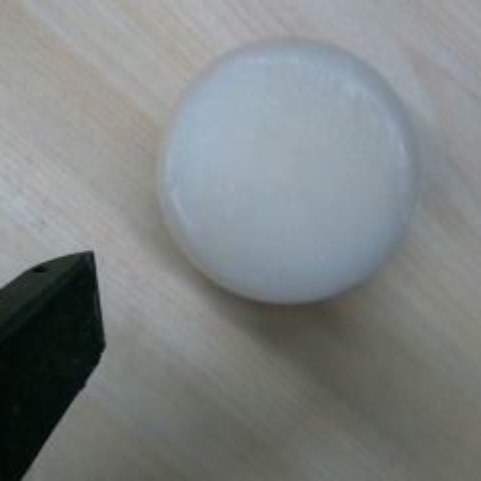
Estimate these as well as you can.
Does the round white soap-like puck measure less than 3.9cm from side to side? Write 1 for yes and 0 for no. -> 0
Depth of the round white soap-like puck from the viewer? Report lengths in cm. -> 10.9cm
